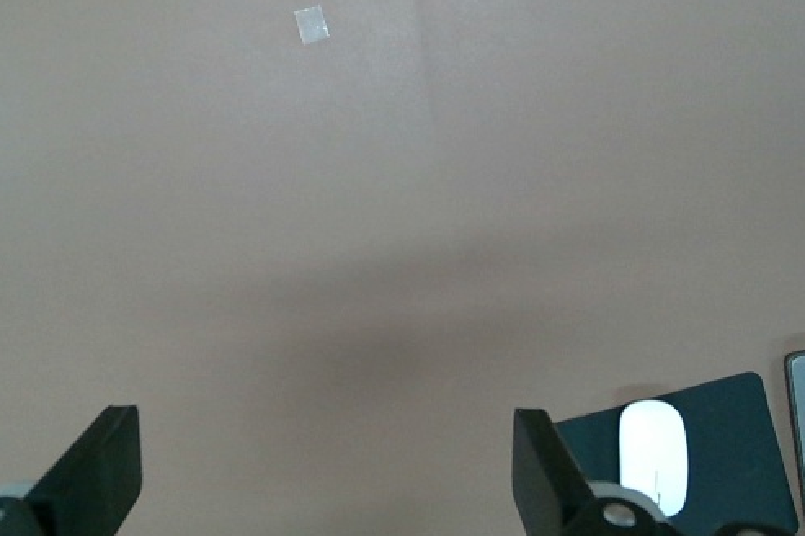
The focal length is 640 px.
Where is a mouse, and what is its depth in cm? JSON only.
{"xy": [653, 450], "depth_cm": 56.5}
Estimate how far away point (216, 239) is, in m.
0.58
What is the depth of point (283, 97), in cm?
56.3
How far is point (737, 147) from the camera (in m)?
0.55
